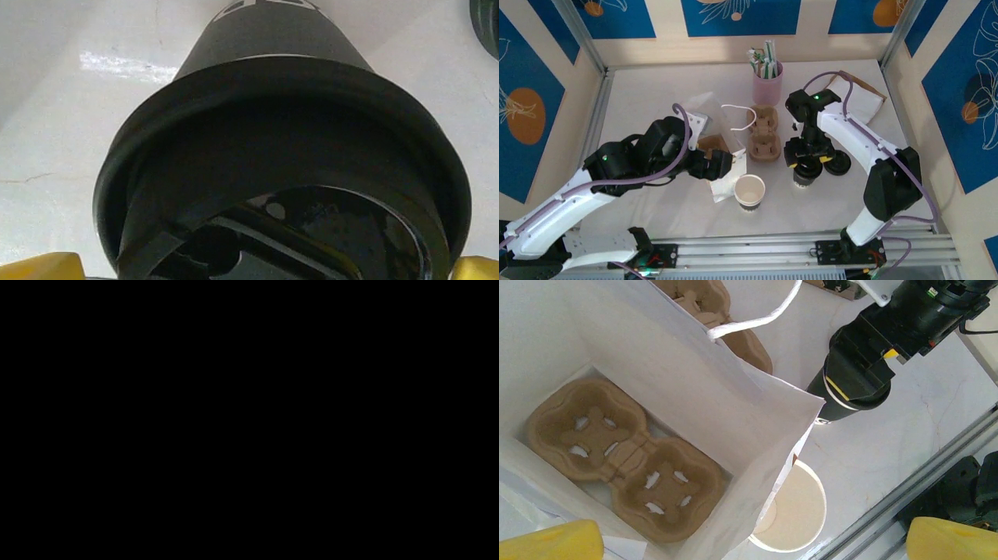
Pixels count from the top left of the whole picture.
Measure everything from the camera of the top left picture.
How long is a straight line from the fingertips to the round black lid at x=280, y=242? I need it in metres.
0.017 m
